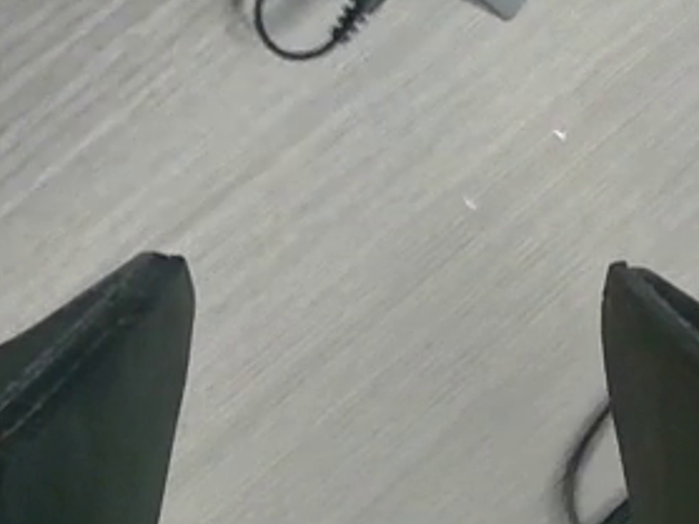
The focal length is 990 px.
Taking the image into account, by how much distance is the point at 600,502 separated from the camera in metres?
0.39

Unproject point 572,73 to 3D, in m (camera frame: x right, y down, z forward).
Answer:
(0.064, -0.054, 0.276)

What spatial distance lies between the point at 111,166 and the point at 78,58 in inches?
1.06

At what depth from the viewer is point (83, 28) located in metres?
0.21

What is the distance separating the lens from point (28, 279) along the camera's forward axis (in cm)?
23.0

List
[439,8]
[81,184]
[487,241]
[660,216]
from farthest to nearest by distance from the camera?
[660,216] → [487,241] → [439,8] → [81,184]

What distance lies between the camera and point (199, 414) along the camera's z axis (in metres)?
0.27

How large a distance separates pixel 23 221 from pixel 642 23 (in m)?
0.18

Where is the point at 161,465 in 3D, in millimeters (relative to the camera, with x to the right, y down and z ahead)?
(-25, 27, 139)

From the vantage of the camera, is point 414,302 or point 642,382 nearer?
point 642,382

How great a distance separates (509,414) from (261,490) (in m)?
0.09

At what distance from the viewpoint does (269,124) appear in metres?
0.24

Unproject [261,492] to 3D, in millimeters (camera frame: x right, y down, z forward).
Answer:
(-25, 66, 298)

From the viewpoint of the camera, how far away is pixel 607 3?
0.27 metres

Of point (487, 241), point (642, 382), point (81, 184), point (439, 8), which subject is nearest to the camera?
point (642, 382)

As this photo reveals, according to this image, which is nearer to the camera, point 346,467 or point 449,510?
point 346,467

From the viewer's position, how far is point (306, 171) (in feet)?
0.82

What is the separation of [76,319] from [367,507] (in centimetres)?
22.1

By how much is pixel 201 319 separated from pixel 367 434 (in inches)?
3.00

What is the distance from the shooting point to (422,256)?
28.3 centimetres

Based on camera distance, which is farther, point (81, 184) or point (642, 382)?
point (81, 184)

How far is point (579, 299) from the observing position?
32.5 cm

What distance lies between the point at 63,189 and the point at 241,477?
10.8 cm
